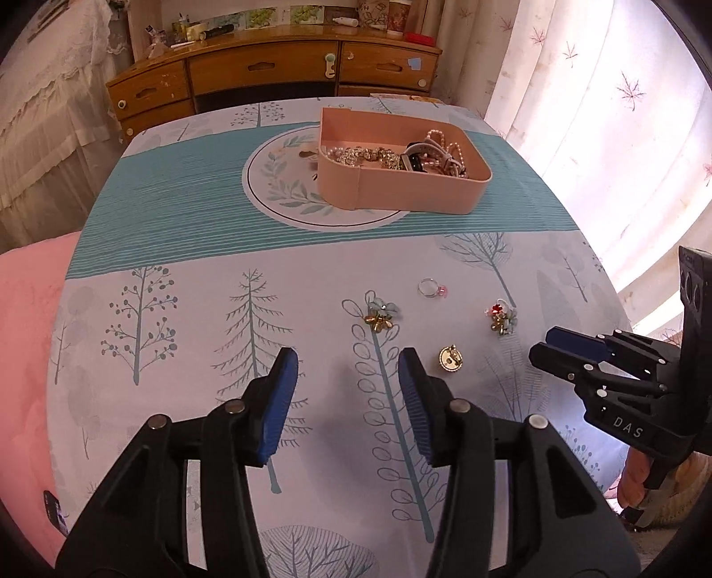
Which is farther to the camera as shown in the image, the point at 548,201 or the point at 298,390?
the point at 548,201

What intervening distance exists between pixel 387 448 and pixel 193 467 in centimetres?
12.7

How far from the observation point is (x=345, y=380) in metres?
0.168

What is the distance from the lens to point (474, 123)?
16.15 inches

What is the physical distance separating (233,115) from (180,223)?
241mm

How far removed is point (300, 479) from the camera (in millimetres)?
131

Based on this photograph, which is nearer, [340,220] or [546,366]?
[546,366]

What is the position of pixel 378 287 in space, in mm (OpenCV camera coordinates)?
(22, 6, 206)

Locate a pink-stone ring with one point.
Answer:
(433, 288)

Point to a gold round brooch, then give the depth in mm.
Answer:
[451, 357], 178 mm

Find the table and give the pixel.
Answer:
(178, 222)

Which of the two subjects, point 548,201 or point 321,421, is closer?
point 321,421

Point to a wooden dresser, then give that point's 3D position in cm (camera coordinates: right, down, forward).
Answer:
[276, 71], at (-22.9, -65.5, 66.1)

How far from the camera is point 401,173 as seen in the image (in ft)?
0.705

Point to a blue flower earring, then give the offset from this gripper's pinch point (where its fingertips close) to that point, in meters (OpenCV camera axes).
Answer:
(382, 315), offset (0.024, -0.009, 0.062)

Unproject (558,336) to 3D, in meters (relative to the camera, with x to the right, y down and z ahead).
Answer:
(0.163, 0.045, 0.163)

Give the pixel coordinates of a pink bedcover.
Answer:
(27, 334)

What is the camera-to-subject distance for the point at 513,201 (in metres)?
0.290

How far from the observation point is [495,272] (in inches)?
8.88

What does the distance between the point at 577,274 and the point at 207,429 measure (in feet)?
1.175

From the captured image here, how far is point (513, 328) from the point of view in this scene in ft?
0.643

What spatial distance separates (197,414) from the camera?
14.4 centimetres
